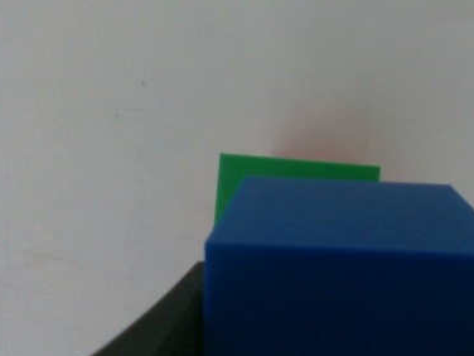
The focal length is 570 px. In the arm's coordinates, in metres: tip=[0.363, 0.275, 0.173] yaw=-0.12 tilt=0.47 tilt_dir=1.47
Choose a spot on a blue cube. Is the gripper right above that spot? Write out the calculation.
Blue cube: pixel (361, 284)
Spot straight below the gripper: (342, 310)
Gap right in the image: about 0.002 m
Gap up in the image: about 0.007 m
Image right, in the arm's axes = (cos(yaw), sin(yaw)) = (cos(-0.12), sin(-0.12)) = (0.993, -0.120)
Image up, in the arm's axes = (-sin(yaw), cos(yaw)) = (0.120, 0.993)
Move = gap right * image right + gap up * image up = 0.002 * (0.993, -0.120) + 0.007 * (0.120, 0.993) = (0.003, 0.007) m
Goal = tip + move = (0.363, 0.275) + (0.003, 0.007) = (0.366, 0.282) m
Distance to move = sqrt(0.003^2 + 0.007^2) = 0.008 m
Lined up (within 0.02 m)? 0.008 < 0.02, so yes
